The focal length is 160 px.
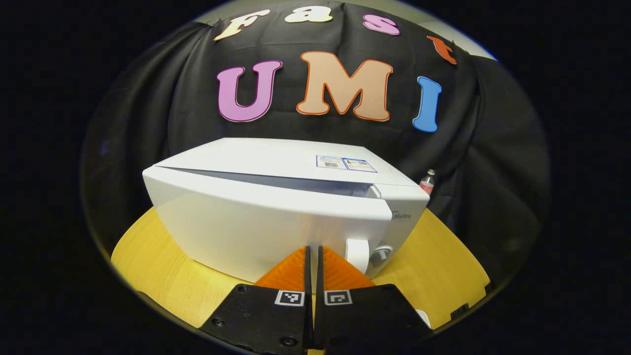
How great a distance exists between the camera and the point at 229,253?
165mm

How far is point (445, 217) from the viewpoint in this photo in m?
0.68

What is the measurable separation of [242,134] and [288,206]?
549 mm

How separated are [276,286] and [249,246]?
0.283ft

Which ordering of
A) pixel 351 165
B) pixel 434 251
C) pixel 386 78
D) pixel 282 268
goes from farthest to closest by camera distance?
pixel 386 78 → pixel 434 251 → pixel 351 165 → pixel 282 268

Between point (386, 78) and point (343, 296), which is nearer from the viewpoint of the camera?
point (343, 296)

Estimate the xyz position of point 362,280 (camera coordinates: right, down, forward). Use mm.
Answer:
(33, 78, 85)

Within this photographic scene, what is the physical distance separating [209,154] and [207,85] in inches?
22.45

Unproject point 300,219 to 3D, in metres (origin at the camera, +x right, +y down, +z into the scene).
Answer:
(-0.012, 0.036, 0.124)

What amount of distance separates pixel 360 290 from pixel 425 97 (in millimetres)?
721

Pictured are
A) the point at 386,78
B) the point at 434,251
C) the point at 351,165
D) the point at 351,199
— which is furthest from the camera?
the point at 386,78

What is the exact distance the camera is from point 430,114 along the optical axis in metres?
0.46

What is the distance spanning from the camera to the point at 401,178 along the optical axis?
0.20 m

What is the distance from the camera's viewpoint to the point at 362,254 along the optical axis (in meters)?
0.12

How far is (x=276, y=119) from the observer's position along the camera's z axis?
519 mm

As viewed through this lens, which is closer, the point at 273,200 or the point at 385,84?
the point at 273,200

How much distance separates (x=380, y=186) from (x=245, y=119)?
0.56 metres

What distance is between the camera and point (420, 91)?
427 millimetres

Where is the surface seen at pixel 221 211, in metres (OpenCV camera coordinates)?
(-0.088, 0.032, 0.127)

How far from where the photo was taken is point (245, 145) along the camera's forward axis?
0.961ft

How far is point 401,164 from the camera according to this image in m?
0.58

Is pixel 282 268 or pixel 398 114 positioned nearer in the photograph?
pixel 282 268
